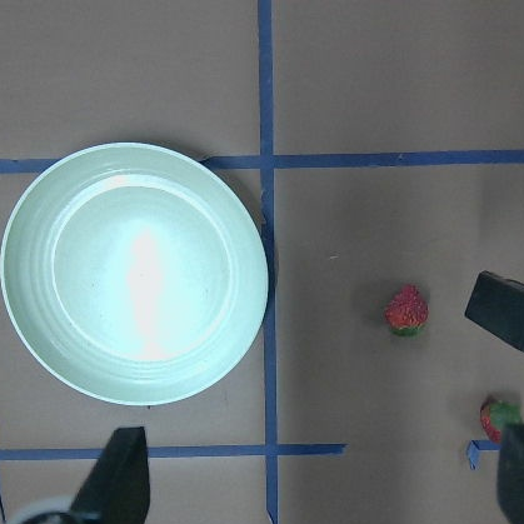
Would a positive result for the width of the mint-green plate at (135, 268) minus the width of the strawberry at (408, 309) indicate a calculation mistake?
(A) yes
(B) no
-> (B)
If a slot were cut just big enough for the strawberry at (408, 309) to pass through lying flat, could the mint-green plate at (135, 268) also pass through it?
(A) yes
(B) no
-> (B)
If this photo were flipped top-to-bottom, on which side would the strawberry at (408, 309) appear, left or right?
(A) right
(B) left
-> (A)
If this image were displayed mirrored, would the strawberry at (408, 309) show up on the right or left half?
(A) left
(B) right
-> (A)
